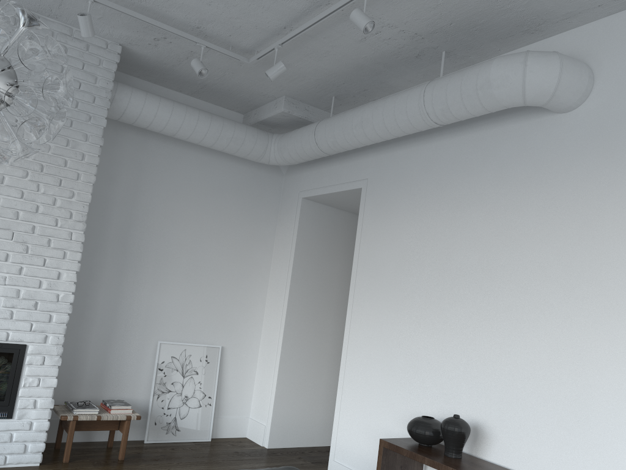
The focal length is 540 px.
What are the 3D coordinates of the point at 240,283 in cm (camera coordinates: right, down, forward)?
(-73, 49, 549)

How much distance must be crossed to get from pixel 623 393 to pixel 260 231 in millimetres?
3717

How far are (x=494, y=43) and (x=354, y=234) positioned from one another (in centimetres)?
271

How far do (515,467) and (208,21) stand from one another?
3.44m

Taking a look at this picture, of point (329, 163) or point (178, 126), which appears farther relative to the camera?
point (329, 163)

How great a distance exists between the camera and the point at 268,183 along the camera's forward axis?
5717 mm

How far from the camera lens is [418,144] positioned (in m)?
4.20

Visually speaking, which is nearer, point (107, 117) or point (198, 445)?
point (107, 117)

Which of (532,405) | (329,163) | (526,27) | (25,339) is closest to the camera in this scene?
(532,405)

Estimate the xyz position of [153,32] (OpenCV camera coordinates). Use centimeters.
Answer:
(-119, -151, 404)

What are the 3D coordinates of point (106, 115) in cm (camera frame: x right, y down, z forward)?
(-161, -93, 421)

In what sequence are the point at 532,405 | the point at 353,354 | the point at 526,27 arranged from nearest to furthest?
the point at 532,405 < the point at 526,27 < the point at 353,354

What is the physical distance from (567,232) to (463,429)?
1.27 m

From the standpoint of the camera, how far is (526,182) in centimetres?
335

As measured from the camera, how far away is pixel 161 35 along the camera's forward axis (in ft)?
13.4

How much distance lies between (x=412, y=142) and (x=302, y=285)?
75.5 inches

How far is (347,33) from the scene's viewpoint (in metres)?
3.68

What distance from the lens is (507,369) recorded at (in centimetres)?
322

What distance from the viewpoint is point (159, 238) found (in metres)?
5.03

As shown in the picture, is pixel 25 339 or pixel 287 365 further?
pixel 287 365

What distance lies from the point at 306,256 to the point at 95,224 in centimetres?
201

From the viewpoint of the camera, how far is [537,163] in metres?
3.31

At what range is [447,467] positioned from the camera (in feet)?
9.61
